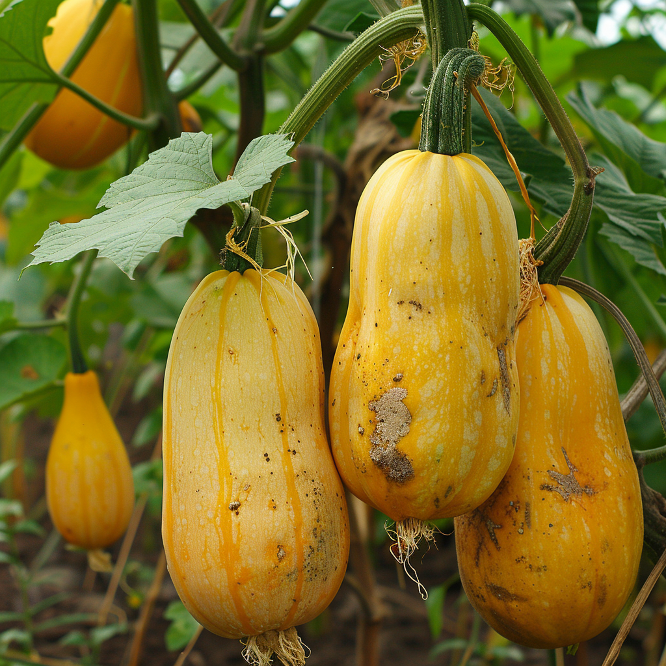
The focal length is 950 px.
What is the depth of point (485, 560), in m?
0.61
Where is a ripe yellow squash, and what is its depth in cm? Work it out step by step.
Pixel: (250, 459)
Endpoints: (237, 272), (260, 632)
Span in the image = √((260 - 237)² + (632 - 272)²) = 361 px
Physical span ≈ 22.8 cm
Distance from the camera = focal length × physical span / span in the image = 950 × 22.8 / 361 = 60.0 cm
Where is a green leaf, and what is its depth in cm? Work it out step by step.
Pixel: (162, 199)
Endpoints: (30, 264), (287, 138)
Span in the image = √((287 - 30)² + (264 - 138)²) = 286 px
Physical span ≈ 16.7 cm
Distance from the camera = focal length × physical span / span in the image = 950 × 16.7 / 286 = 55.5 cm
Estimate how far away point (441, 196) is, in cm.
56.7
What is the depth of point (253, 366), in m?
0.60
